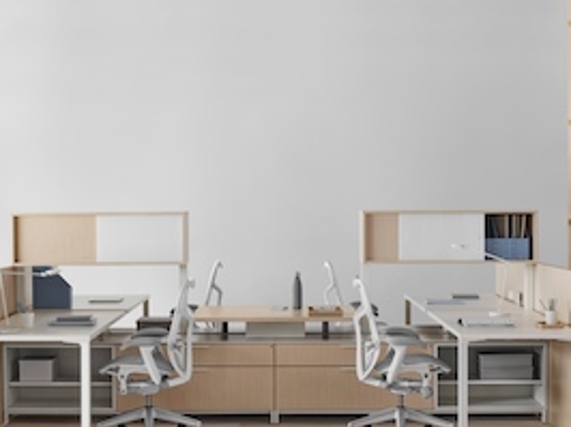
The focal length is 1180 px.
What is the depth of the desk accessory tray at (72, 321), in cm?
660.5
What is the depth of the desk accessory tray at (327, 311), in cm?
735.2
